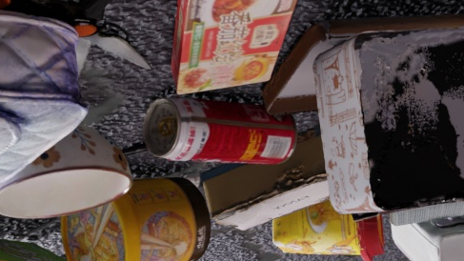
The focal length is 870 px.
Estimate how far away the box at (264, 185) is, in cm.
94.1
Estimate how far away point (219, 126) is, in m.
0.729
